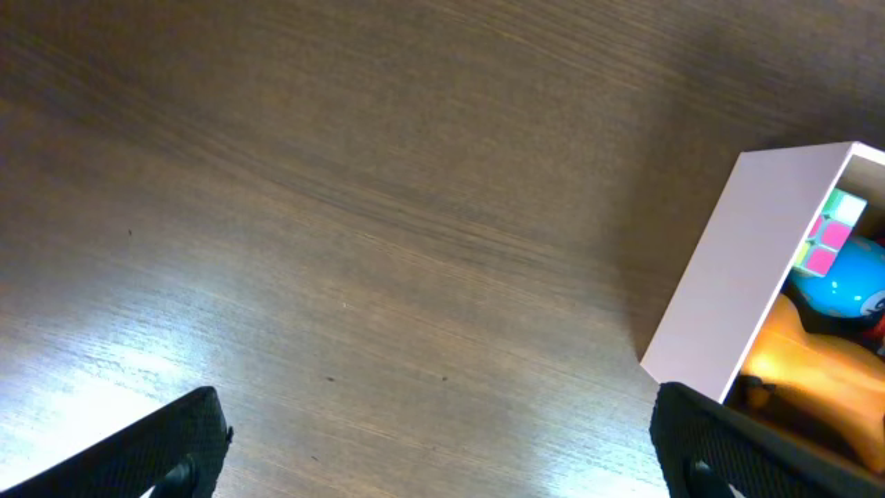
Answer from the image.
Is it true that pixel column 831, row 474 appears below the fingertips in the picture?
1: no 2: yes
2
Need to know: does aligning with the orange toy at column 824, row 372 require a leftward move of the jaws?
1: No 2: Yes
1
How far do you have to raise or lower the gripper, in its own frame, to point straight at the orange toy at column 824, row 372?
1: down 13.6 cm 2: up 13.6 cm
1
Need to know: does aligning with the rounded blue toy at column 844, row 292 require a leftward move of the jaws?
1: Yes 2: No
2
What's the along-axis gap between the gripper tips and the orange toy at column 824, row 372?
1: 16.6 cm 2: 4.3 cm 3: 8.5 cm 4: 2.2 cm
1
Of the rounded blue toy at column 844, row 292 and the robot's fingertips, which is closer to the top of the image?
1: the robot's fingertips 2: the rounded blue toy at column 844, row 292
2
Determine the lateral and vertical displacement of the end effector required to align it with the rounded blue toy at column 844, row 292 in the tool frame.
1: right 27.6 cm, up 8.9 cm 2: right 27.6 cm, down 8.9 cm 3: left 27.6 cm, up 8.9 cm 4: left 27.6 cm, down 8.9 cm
2
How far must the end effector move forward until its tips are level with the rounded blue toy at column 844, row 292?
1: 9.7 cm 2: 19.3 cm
2
